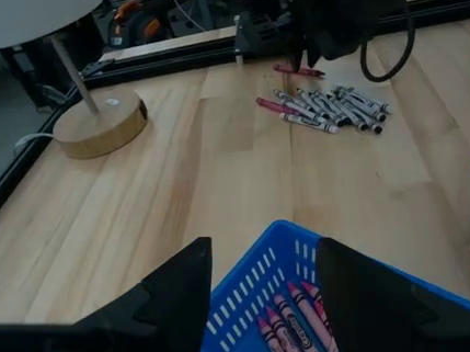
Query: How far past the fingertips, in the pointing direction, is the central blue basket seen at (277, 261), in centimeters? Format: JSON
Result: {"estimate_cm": 14}
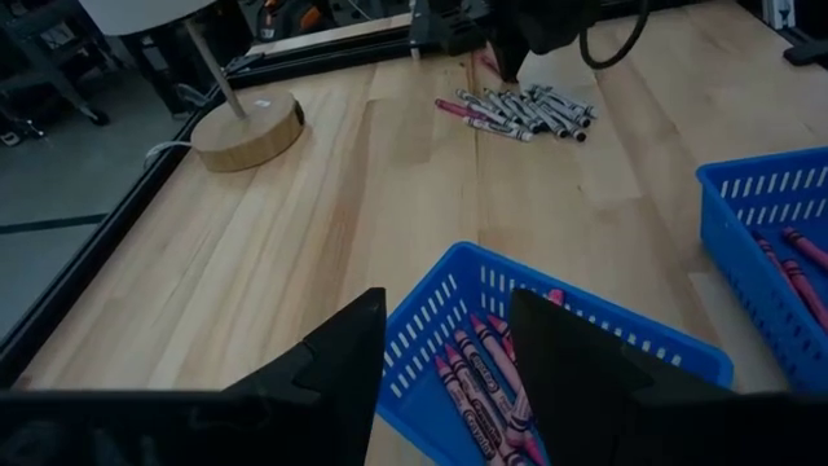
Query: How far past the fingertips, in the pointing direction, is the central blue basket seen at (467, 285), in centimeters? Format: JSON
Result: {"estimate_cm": 15}
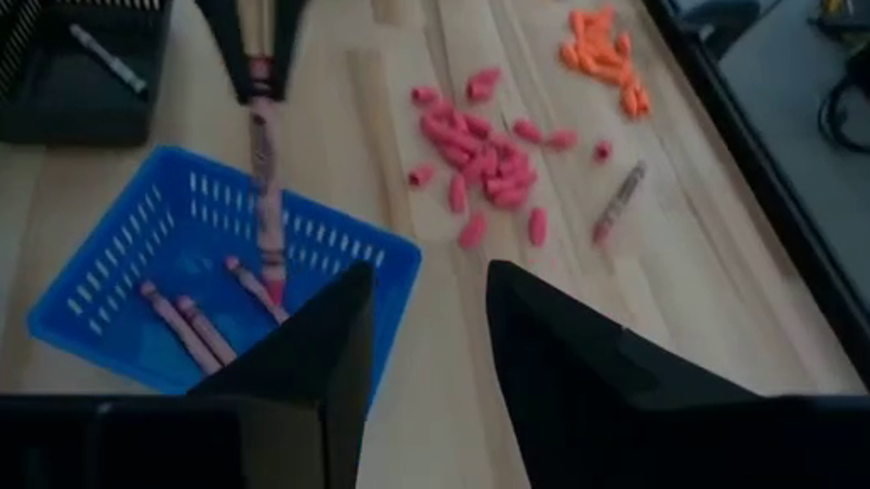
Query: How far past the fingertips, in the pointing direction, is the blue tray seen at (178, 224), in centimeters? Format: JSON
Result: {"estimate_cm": 20}
